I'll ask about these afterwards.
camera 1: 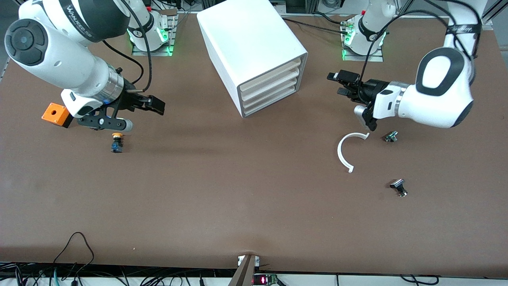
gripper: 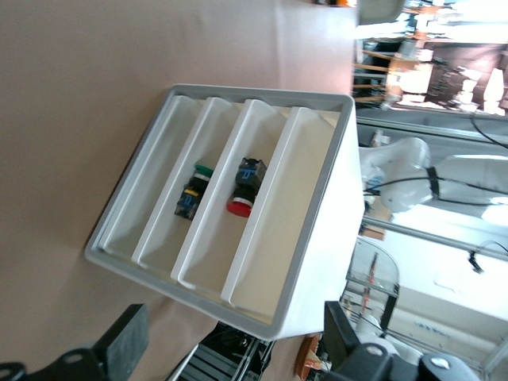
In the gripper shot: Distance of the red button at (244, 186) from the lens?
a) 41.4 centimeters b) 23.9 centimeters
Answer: a)
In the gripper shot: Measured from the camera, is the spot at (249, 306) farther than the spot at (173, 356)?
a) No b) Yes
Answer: a)
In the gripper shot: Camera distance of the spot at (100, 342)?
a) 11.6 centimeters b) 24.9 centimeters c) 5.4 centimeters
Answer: a)
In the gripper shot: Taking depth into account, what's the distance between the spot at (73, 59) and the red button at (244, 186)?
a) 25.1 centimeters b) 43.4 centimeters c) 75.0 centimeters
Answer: a)
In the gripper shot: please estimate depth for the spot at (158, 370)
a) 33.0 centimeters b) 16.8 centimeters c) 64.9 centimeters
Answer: c)
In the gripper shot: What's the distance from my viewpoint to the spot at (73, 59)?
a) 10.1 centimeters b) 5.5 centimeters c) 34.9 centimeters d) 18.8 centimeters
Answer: c)
